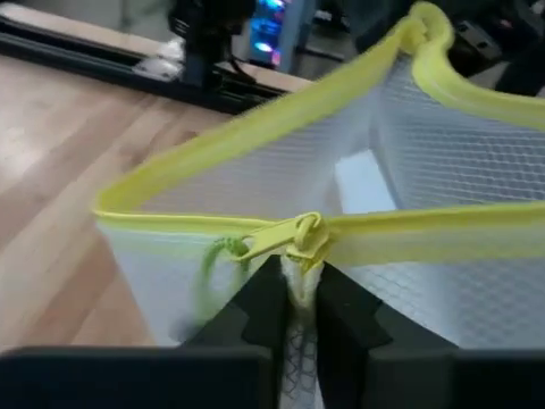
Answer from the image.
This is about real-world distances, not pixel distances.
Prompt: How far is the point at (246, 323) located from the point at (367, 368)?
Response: 0.8 inches

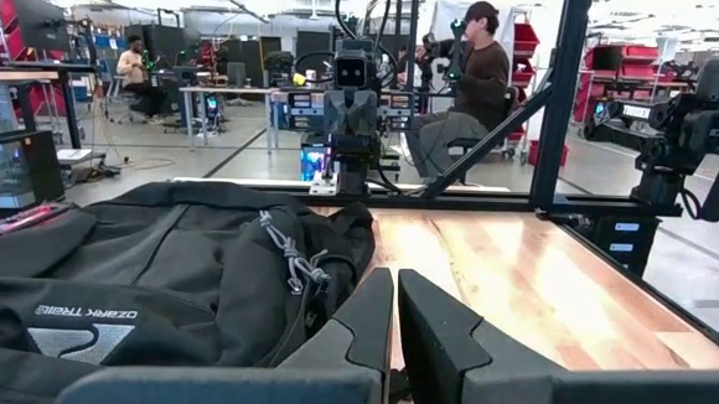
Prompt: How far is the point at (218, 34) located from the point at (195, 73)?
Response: 20.9 inches

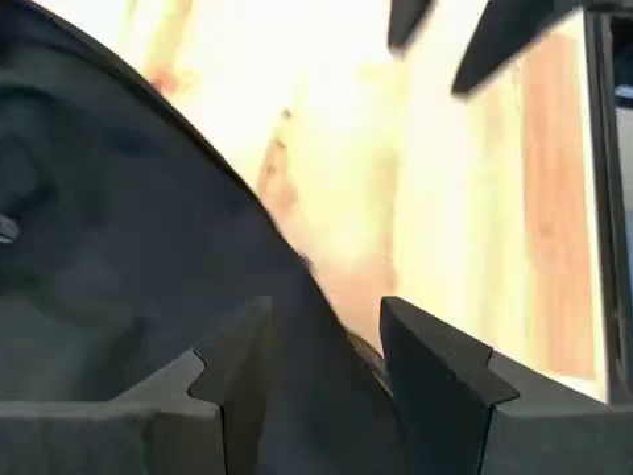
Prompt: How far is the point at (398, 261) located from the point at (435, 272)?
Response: 1.0 inches

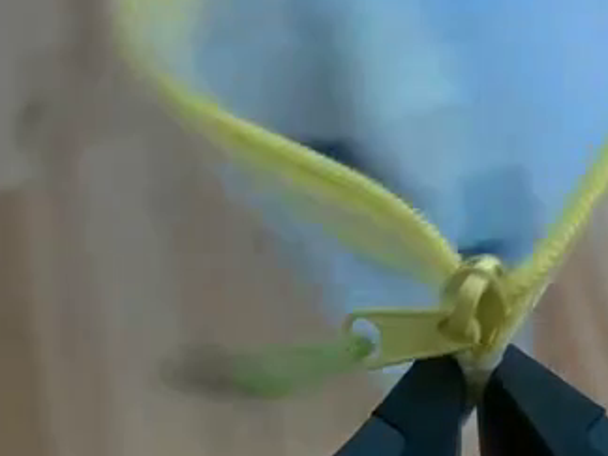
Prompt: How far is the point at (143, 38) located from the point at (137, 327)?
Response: 7.2 inches

